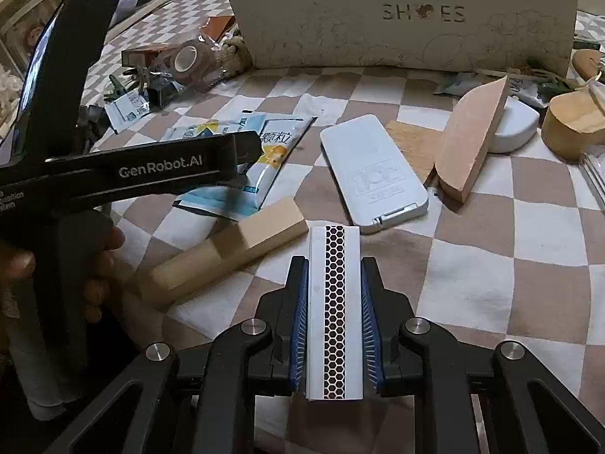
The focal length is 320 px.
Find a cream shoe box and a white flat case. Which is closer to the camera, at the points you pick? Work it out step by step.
Cream shoe box: pixel (403, 3), depth ≈ 20.6 cm
White flat case: pixel (372, 172), depth ≈ 16.4 cm
Compare the depths: 16.4 < 20.6
Answer: white flat case
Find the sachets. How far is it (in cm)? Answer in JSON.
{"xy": [275, 146], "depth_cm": 19.6}
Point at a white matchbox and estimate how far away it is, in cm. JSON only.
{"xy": [334, 310], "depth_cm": 10.0}
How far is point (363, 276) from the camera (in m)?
0.105
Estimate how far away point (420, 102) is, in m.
0.222
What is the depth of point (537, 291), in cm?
10.8
